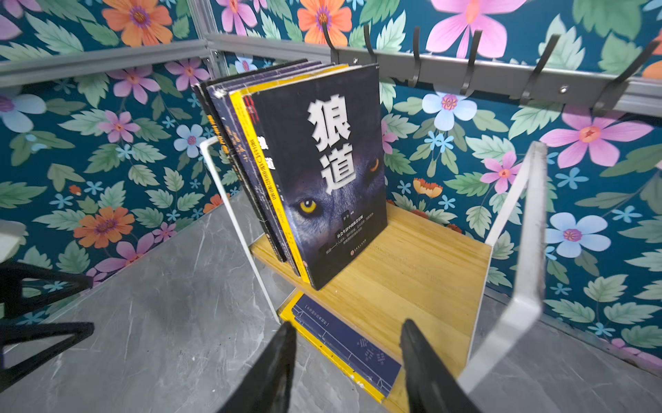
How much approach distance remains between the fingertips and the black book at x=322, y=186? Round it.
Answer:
17 cm
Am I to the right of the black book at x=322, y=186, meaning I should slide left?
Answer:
Yes
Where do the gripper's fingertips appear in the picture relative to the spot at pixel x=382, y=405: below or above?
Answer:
Above
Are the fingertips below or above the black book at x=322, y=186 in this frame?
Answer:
Below
